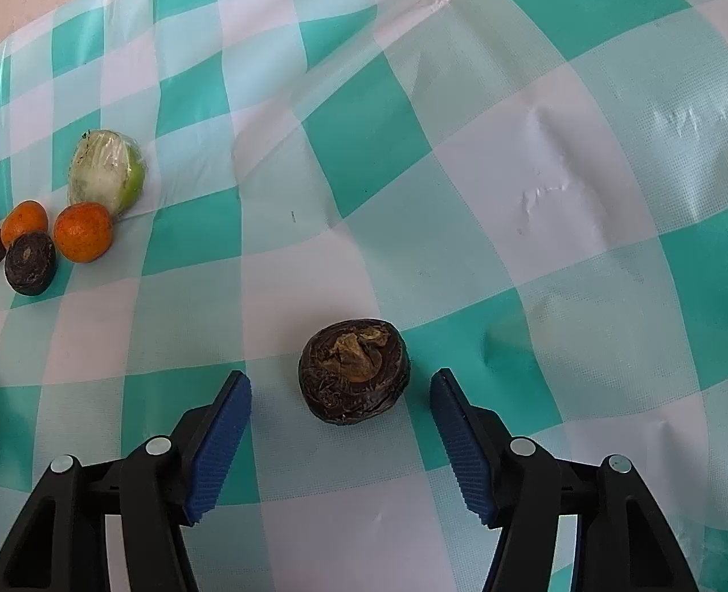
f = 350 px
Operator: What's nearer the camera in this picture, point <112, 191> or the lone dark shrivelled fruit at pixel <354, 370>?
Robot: The lone dark shrivelled fruit at pixel <354, 370>.
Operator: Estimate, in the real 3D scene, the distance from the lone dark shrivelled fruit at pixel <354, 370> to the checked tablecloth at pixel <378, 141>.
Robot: Around 0.089 meters.
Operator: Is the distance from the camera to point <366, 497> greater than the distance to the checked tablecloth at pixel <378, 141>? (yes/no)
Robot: No.
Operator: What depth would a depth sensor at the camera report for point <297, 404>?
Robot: Around 0.124 meters.
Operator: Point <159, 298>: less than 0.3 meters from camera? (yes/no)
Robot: Yes.
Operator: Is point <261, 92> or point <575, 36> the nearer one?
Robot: Point <575, 36>.
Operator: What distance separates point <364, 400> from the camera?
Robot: Around 0.108 meters.
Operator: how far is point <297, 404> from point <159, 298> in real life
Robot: Around 0.087 meters.
